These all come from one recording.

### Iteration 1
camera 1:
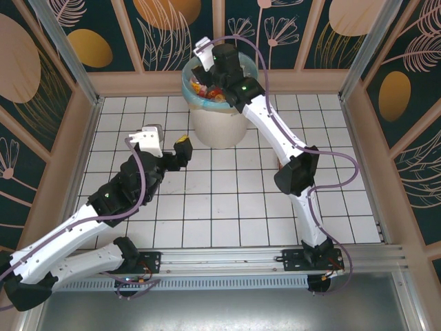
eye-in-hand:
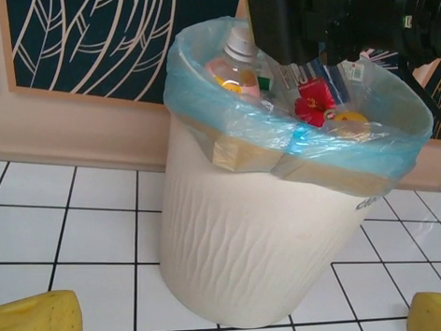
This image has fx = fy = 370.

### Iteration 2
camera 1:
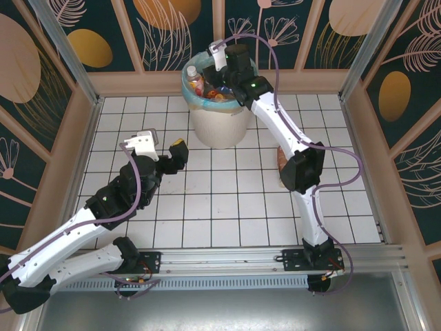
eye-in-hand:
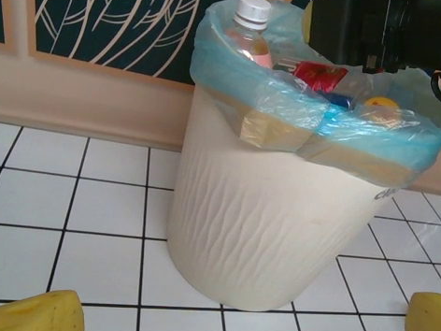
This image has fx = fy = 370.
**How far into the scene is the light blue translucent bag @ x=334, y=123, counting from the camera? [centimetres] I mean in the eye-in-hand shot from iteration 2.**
~25.8 centimetres

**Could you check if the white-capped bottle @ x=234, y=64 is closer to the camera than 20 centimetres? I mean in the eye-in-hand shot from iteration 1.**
no

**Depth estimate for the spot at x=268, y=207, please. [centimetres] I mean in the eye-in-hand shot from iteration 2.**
~33.2 centimetres

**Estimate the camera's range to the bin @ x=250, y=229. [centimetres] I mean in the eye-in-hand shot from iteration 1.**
~33.6 centimetres

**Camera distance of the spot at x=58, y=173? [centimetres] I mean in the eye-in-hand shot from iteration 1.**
~60.6 centimetres

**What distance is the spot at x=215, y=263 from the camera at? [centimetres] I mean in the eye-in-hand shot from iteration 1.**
~38.4 centimetres

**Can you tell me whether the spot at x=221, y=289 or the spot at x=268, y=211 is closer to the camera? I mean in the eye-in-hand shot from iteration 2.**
the spot at x=268, y=211

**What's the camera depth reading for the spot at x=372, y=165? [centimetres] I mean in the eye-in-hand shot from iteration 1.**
~27.8 centimetres

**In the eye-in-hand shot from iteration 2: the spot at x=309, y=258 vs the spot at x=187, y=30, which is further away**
the spot at x=187, y=30

